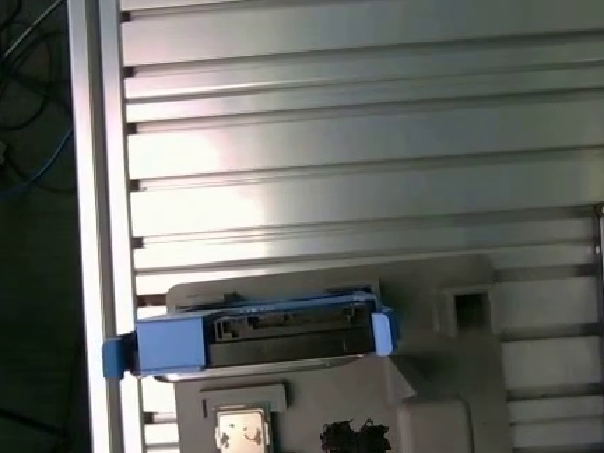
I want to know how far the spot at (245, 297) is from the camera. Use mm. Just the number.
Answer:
367
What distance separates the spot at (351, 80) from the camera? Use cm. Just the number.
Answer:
37.9
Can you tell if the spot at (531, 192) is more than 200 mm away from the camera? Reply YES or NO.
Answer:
YES.
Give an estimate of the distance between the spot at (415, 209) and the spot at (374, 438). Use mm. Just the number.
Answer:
235
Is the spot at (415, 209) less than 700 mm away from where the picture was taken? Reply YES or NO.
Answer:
YES.
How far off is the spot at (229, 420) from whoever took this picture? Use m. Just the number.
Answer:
0.346
